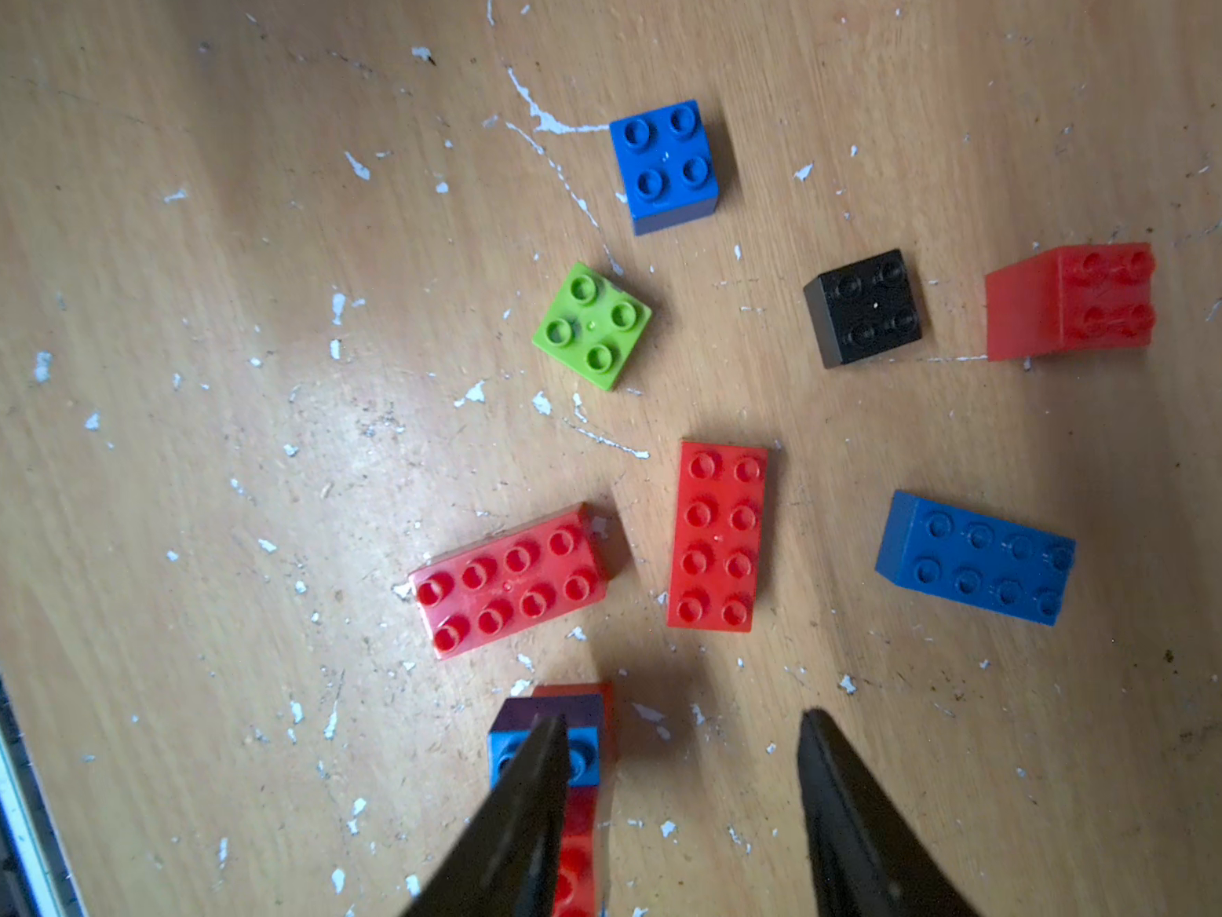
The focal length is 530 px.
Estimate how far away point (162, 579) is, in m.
0.200
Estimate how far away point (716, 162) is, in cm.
20.0
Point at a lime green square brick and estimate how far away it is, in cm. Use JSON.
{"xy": [594, 323], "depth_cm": 18.3}
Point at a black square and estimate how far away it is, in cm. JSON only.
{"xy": [861, 303], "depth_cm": 18.5}
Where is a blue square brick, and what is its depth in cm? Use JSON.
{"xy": [584, 748], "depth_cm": 15.2}
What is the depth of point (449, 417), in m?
0.201
